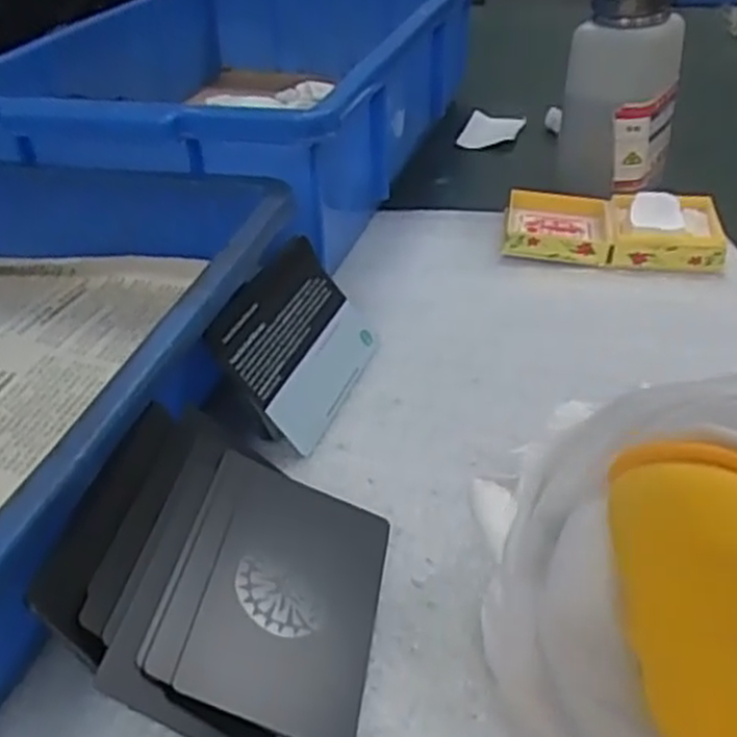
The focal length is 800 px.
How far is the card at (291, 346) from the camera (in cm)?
33.7
